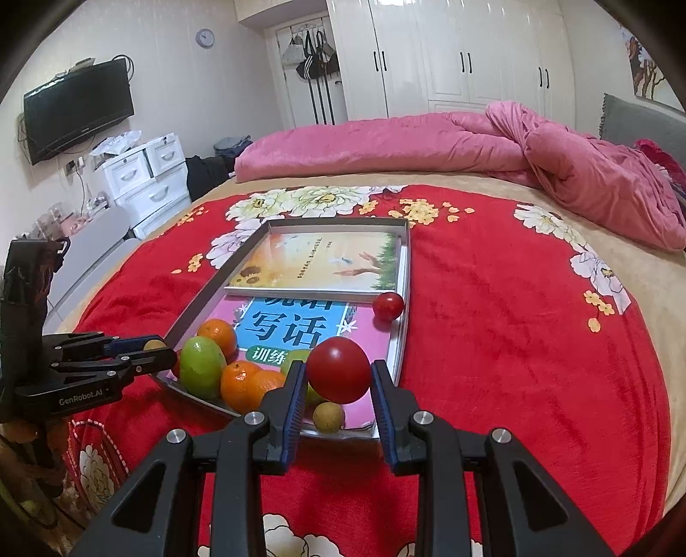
The grey tray at (194,305) would fall on which page of a book spread, left or right, if the image is printed as-is? Left.
Pushing the grey tray at (194,305) from its left side in the image, would it travel toward the middle or the edge of the photo? The middle.
If a banner gradually covered the image from the top down, which of the small red tomato at (387,305) or the small brown fruit at (328,417) would be hidden first? The small red tomato.
If something moved straight from the lens to each object at the same pace, which trip, to the small red tomato at (387,305) or the small brown fruit at (328,417), would be slower? The small red tomato.
If the small red tomato at (387,305) were perfectly sharp in this shot, would any blur on the small brown fruit at (328,417) come from it being behind the focus or in front of the focus? In front of the focus.
